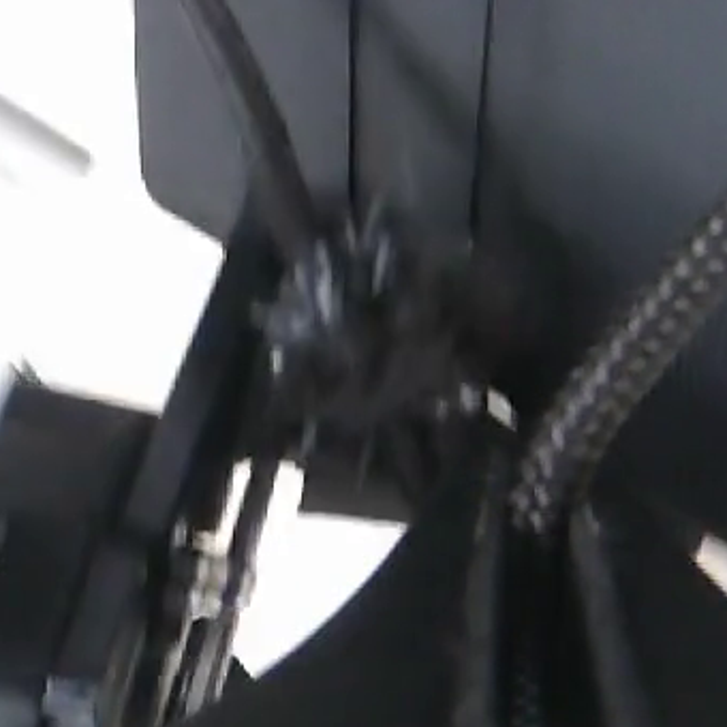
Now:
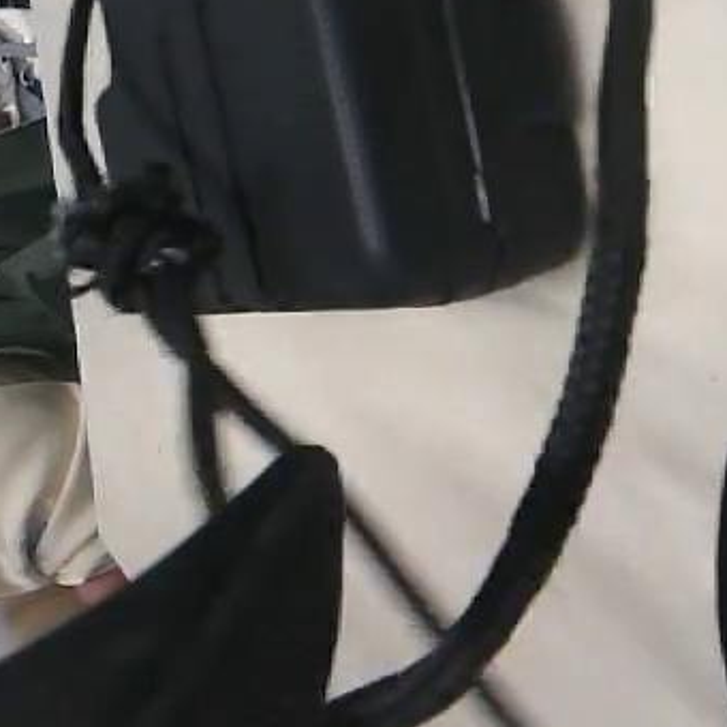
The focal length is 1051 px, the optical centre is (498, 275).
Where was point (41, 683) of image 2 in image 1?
on the gripper
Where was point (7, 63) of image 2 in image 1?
out of view
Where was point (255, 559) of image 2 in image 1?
on the gripper
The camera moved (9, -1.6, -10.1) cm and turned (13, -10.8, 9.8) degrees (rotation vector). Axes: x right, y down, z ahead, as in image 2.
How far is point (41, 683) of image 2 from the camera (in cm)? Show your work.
Same point in image 1: it moves with the camera, so can't triangulate
Estimated depth ≈ 6.9 cm
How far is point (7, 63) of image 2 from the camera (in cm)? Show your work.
Same point in image 1: out of view, so can't triangulate
Estimated depth ≈ 366.1 cm
